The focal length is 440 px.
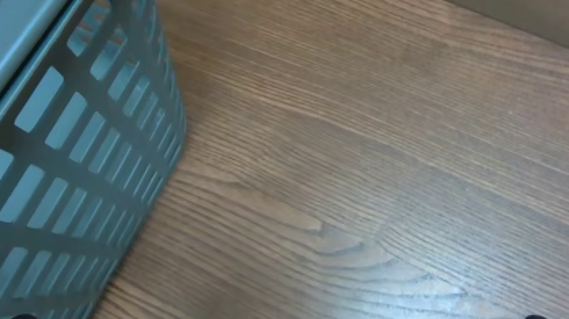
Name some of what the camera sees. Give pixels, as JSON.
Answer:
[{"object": "grey mesh basket", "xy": [3, 144]}]

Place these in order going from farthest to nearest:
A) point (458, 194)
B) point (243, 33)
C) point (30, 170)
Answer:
point (243, 33)
point (458, 194)
point (30, 170)

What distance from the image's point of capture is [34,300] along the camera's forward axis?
9.11 inches

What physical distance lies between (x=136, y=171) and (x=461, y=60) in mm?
318

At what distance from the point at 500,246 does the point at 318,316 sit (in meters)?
0.167

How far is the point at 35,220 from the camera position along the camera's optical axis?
203 millimetres

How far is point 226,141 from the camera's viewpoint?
0.411 metres

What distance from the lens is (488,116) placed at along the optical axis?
1.355ft

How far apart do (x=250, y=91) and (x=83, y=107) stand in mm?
234

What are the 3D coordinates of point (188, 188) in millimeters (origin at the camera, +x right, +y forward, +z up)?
(-88, 398, -26)

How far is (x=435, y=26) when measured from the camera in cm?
44.3

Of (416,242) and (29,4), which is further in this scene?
(416,242)

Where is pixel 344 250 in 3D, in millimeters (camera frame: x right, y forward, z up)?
(51, 378, -79)

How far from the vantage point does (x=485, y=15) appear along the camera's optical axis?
17.60 inches

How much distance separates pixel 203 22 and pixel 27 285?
314 mm

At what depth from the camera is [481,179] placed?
15.53 inches

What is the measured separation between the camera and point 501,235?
1.244ft

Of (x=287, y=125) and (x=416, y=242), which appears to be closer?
(x=416, y=242)
